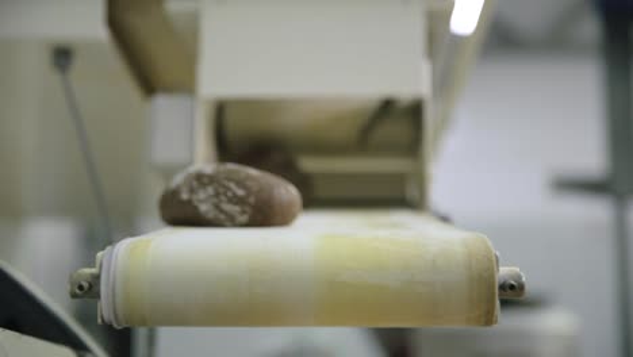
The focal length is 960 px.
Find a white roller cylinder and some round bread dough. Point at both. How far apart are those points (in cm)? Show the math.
White roller cylinder: at (303, 276), depth ≈ 113.8 cm
Round bread dough: at (229, 198), depth ≈ 141.3 cm
Gap in the image plane ≈ 14.3 cm
Depth gap = 141.3 − 113.8 = 27.5 cm
Total distance = √(gap in the image plane² + depth gap²) = √(14.3² + 27.5²) = 31.0 cm
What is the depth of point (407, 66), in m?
1.87
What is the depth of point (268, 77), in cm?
188.5
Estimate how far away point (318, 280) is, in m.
1.14
